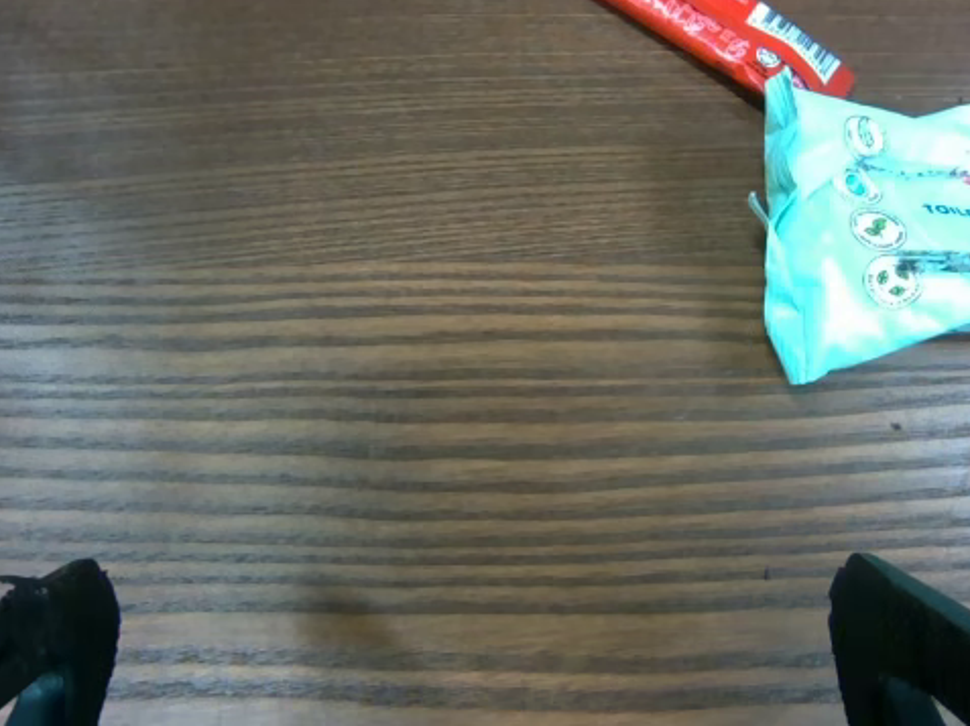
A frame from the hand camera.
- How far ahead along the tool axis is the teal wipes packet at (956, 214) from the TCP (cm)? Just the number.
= 10.3
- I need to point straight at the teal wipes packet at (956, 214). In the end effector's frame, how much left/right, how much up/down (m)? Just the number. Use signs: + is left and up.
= (-0.125, 0.031)
